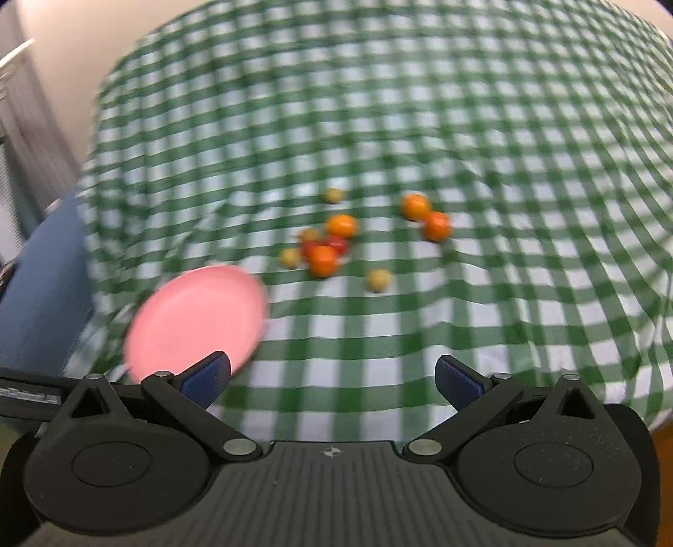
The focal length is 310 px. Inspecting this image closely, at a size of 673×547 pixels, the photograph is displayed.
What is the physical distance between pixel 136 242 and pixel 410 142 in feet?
1.740

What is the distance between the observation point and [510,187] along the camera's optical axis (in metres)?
0.447

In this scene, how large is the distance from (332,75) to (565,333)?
1.786 ft

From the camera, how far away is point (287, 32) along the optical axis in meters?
0.444

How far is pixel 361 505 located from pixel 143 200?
0.659 metres

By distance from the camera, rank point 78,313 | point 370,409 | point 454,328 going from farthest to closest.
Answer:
point 78,313
point 454,328
point 370,409

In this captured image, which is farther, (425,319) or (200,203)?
(200,203)

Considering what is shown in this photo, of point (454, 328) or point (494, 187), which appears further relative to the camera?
point (494, 187)

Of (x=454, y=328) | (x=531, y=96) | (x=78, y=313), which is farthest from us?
(x=531, y=96)

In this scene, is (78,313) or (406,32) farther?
(406,32)

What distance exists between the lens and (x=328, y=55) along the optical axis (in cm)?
46.8

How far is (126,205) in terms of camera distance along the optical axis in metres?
0.501

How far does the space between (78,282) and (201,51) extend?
19.11 inches

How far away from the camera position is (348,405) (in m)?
0.246

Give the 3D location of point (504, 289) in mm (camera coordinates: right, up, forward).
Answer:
(191, -5, 323)

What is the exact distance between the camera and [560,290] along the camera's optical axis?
0.985 feet

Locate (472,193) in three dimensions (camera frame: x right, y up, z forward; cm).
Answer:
(22.0, 14.9, 46.2)

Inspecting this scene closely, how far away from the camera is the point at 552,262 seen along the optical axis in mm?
341

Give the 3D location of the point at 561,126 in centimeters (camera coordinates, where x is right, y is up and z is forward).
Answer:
(41.7, 29.7, 41.7)

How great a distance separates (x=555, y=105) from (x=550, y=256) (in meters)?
0.340

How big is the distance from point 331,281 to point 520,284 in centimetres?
23.3

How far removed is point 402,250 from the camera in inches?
16.50

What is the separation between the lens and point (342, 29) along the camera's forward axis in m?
0.443
